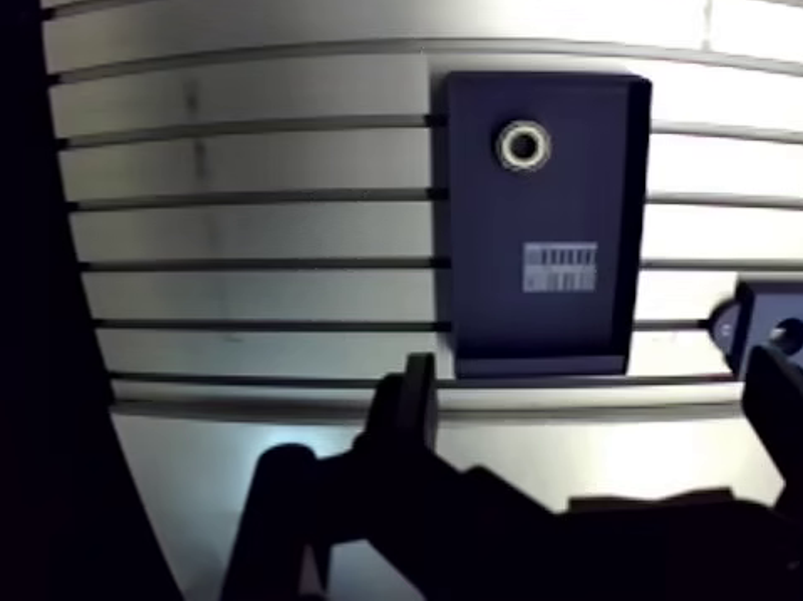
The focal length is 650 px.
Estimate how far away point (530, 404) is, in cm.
50.1
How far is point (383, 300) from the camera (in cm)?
45.8
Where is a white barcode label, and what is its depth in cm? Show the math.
Pixel: (560, 263)
Edges: (523, 267), (595, 267)
Apparent size = 595 - 523 = 72 px
Real size ≈ 5.1 cm
Distance = focal length · real size / apparent size = 650 · 5.1 / 72 = 46.0 cm
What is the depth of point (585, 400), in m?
0.503
